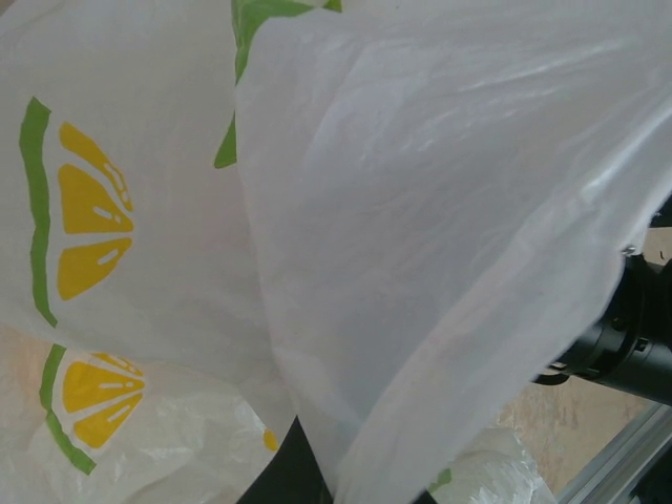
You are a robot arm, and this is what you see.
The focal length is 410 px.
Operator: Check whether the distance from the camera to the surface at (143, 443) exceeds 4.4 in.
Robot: yes
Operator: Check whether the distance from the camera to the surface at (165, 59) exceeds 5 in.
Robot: yes
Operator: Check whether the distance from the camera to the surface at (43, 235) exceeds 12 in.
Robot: no
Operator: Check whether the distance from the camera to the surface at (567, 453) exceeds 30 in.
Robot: no
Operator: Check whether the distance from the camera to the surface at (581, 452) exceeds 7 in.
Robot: yes
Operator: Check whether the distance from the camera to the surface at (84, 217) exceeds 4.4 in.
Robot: yes
